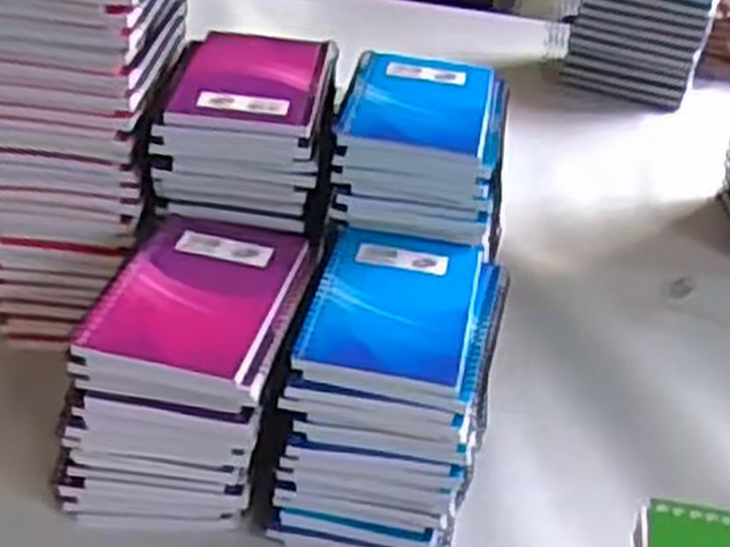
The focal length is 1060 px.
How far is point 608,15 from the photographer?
1113 mm

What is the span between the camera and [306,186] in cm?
60.6

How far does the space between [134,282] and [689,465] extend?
343 mm

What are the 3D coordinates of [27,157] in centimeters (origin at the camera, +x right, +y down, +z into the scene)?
(-19.3, -6.6, 61.4)

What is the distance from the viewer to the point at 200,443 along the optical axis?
20.50 inches

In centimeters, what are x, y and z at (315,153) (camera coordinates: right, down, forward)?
(-2.8, -6.8, 60.2)

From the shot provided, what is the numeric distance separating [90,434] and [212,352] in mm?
79

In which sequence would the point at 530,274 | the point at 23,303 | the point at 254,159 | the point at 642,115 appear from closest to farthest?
the point at 254,159 → the point at 23,303 → the point at 530,274 → the point at 642,115

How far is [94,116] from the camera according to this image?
59.4 cm

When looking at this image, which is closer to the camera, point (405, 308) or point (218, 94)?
point (405, 308)

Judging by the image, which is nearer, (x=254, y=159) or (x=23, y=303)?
(x=254, y=159)

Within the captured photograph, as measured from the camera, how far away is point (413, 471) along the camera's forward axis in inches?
20.81

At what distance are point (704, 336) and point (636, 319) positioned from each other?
52 millimetres

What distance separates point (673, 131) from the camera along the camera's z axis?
3.517ft

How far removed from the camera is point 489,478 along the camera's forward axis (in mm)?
618

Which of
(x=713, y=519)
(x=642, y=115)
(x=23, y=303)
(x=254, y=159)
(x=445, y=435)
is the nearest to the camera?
(x=713, y=519)

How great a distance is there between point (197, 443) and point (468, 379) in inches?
5.36

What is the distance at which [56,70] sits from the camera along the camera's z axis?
58.4 cm

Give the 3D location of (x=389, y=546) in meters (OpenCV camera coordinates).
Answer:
(0.013, 0.144, 0.557)

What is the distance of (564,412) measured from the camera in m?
0.668

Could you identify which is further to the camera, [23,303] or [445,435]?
[23,303]

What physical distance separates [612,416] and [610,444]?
1.00 inches

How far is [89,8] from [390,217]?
198 millimetres
